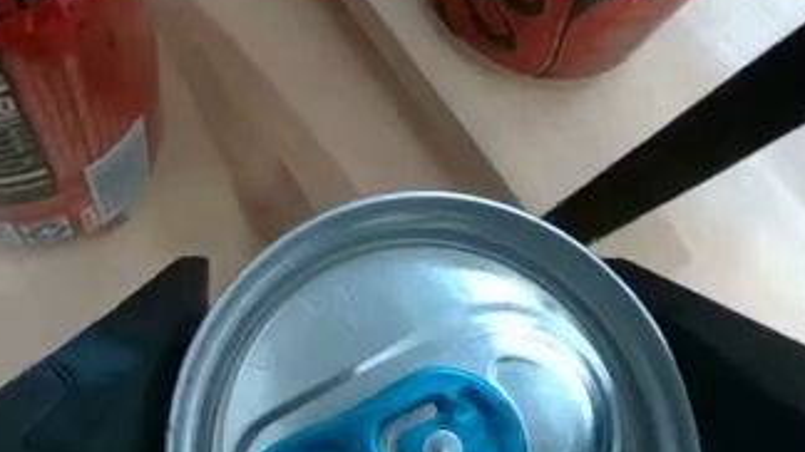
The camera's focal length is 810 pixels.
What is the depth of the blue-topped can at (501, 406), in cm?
7.7
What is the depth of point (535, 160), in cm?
18.8
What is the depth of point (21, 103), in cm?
13.1
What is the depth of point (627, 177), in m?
0.140
